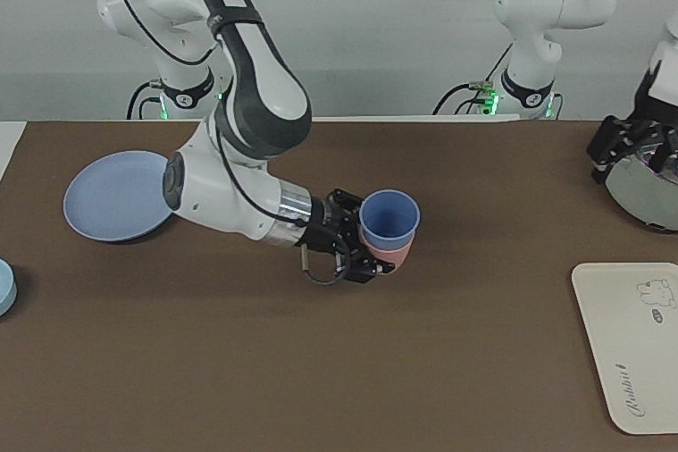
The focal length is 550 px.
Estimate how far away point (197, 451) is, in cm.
82.7
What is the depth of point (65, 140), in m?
1.193
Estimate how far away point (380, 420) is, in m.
0.859
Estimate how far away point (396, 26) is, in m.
1.770
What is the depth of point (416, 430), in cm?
85.4
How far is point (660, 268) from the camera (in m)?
1.021
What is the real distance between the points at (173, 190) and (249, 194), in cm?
8.8
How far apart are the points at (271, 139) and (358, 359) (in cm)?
43.7
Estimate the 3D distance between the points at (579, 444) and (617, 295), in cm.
28.5
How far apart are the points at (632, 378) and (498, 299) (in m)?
0.248
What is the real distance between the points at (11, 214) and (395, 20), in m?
1.227
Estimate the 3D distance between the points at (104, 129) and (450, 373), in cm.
90.3
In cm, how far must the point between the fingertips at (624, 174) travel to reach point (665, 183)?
31.3
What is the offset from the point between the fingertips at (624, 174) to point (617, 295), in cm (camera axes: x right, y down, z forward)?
10.1, 19.4, 23.7
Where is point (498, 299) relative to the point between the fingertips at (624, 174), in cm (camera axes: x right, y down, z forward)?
-11.4, 20.3, 24.0
